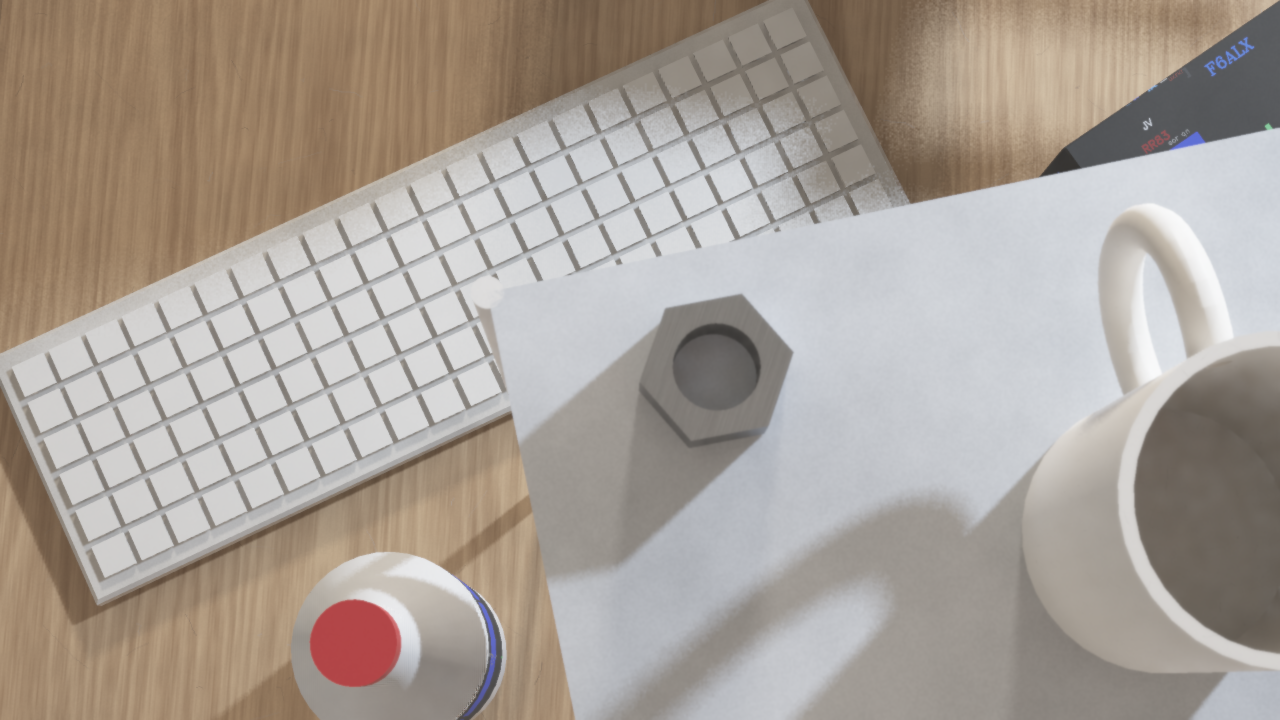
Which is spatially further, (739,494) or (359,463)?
(359,463)

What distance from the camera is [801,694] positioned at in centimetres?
53.2

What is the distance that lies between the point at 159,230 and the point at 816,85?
0.329m

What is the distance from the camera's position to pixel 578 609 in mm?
534

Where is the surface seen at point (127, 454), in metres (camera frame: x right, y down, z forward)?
(-0.243, 0.045, 1.063)

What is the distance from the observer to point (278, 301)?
107.4 centimetres

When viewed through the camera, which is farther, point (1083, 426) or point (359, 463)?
point (359, 463)

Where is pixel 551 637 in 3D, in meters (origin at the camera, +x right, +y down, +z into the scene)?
(-0.042, 0.133, 1.069)

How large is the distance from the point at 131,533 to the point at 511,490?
18.1 cm

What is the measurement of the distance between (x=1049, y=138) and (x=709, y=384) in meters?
0.606

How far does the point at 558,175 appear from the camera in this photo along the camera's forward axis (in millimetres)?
1084

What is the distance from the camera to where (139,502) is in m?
1.059

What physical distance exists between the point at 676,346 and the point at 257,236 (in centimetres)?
59.2

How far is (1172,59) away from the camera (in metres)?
1.113

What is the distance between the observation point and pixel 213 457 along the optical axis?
1.063 m

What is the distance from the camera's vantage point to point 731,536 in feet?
1.761
